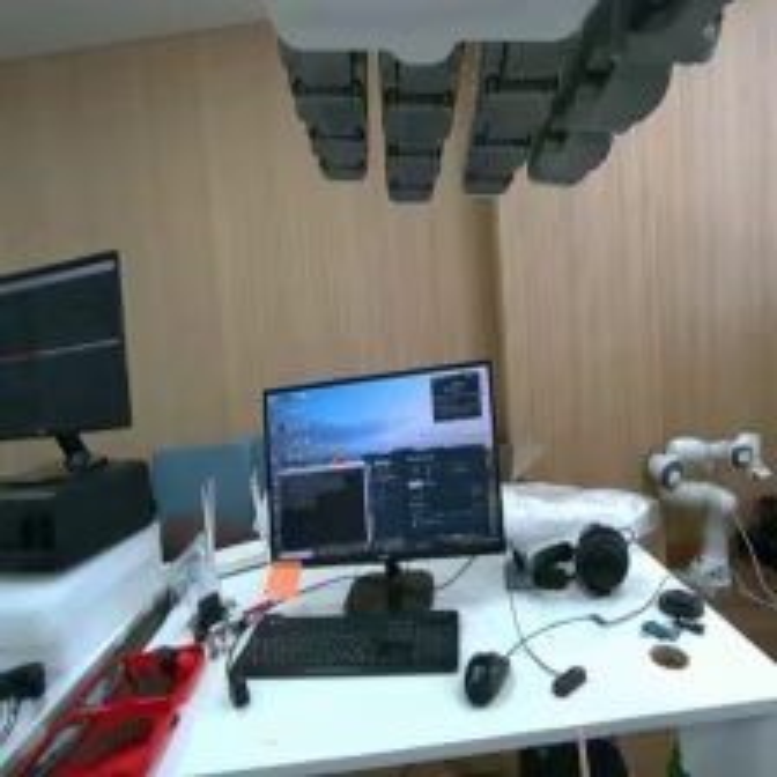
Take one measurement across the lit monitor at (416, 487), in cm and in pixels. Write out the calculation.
Actual size ≈ 52.1 cm
Opposite edges: (272, 497), (497, 483)
Apparent size = √((497 − 272)² + (497 − 483)²) = 225 px
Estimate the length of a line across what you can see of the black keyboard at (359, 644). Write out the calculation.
Actual size ≈ 42.4 cm
Opposite edges: (247, 647), (455, 642)
Apparent size = √((455 − 247)² + (647 − 642)²) = 208 px
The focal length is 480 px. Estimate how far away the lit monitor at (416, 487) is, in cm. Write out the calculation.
Distance = focal length × actual size ÷ apparent size = 480 × 52.1 ÷ 225 = 111.1 cm
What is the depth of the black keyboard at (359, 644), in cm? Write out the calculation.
Distance = focal length × actual size ÷ apparent size = 480 × 42.4 ÷ 208 = 97.8 cm
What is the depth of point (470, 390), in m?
1.063
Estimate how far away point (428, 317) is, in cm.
281.7
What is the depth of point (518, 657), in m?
0.862
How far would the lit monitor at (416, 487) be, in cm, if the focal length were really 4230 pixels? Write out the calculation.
Distance = focal length × actual size ÷ apparent size = 4230 × 52.1 ÷ 225 = 979.5 cm
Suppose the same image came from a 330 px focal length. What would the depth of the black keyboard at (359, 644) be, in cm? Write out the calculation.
Distance = focal length × actual size ÷ apparent size = 330 × 42.4 ÷ 208 = 67.3 cm
